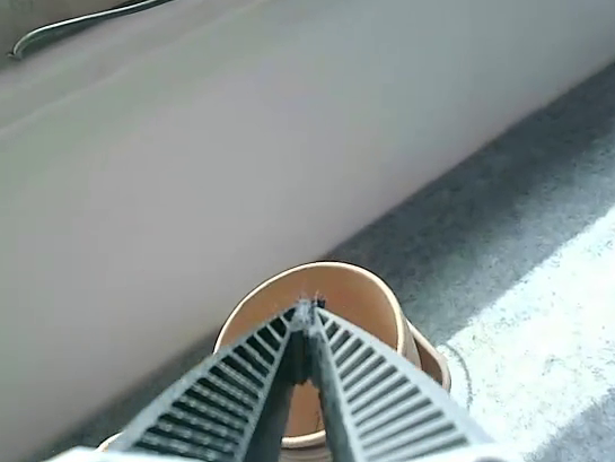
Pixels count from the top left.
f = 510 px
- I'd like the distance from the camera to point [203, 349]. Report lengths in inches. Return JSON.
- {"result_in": 18.0}
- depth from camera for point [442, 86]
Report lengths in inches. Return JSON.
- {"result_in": 18.5}
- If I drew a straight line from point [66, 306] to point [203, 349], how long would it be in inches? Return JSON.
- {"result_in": 4.9}
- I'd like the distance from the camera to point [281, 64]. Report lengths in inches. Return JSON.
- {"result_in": 14.9}
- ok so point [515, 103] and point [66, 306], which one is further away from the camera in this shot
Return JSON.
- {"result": "point [515, 103]"}
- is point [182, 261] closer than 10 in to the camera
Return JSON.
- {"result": false}
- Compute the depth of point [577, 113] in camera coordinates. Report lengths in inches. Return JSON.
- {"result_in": 20.6}
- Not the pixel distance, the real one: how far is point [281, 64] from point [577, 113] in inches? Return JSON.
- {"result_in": 13.1}
